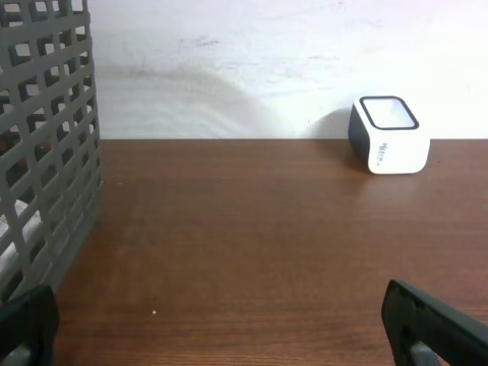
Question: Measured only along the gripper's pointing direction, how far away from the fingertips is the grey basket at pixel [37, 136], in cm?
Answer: Approx. 15.7 cm.

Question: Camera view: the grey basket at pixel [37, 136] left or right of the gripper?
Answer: Pretty sure it's left.

